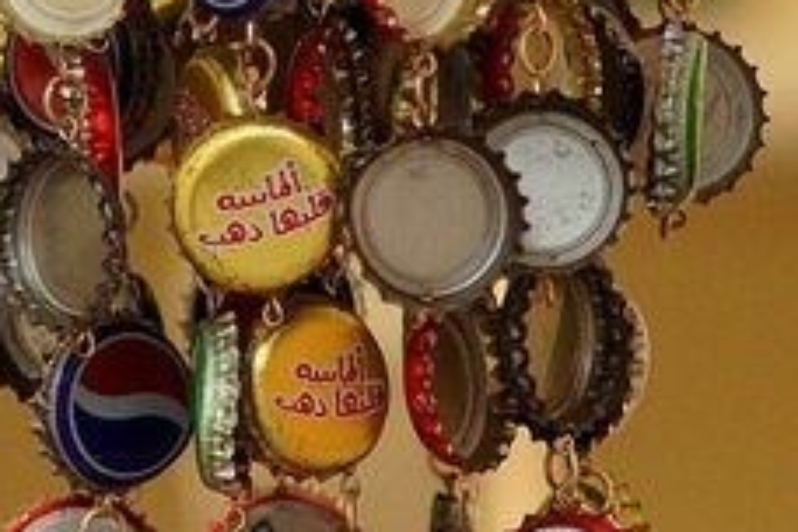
Estimate the camera's range to the point at x=71, y=47.
Answer: 118.1 cm
what's the real distance the point at x=631, y=120 to the yellow bottle cap @ x=316, y=390
Answer: 8.3 cm
Estimate how far from the lens the yellow bottle cap @ x=316, y=390 is.
Answer: 116.6 cm
Estimate how far from the lens the point at x=8, y=236 is.
Answer: 119.3 cm
